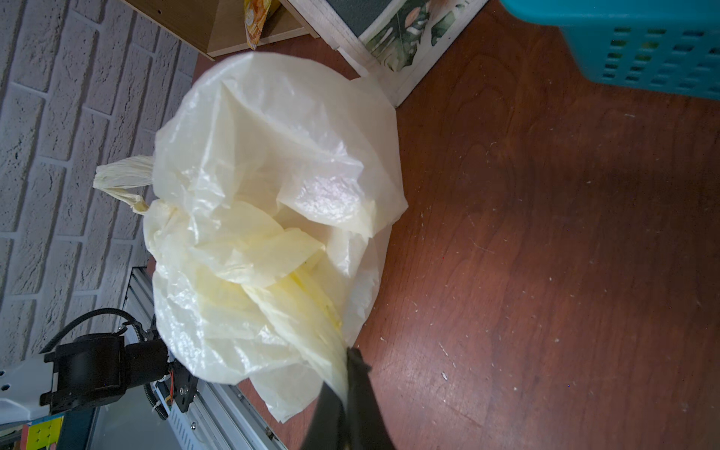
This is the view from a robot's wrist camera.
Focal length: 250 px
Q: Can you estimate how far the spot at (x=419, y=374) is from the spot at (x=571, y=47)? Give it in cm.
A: 23.0
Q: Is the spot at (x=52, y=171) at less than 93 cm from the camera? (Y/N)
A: Y
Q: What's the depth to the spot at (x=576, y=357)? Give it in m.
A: 0.156
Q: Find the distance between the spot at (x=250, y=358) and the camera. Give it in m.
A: 0.109
